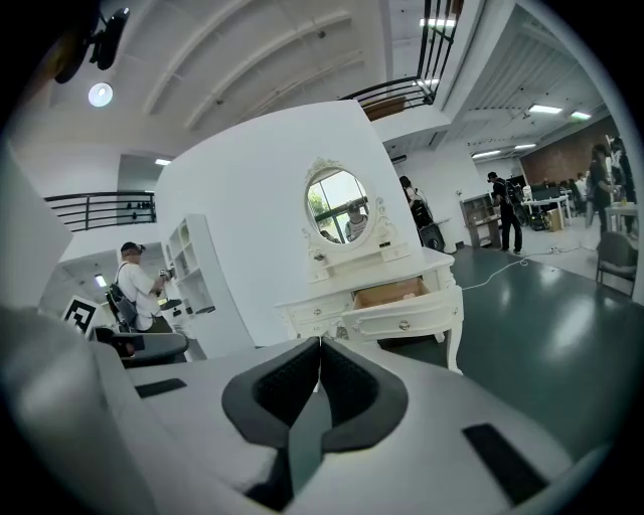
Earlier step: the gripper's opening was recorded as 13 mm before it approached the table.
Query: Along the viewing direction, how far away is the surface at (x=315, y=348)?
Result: About 100 millimetres.
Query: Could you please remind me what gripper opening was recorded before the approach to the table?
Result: It was 13 mm.
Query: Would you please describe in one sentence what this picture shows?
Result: A fisheye view from a gripper shows an ornate white vanity table with an open drawer in a large indoor space, with several people in the background.
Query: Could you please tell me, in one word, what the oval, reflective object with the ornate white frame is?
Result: Mirror
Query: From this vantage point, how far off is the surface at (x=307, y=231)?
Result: About 1127 millimetres.
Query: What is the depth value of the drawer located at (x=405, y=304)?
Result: About 422 millimetres.
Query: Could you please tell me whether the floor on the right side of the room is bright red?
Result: No, the floor there is dark green.
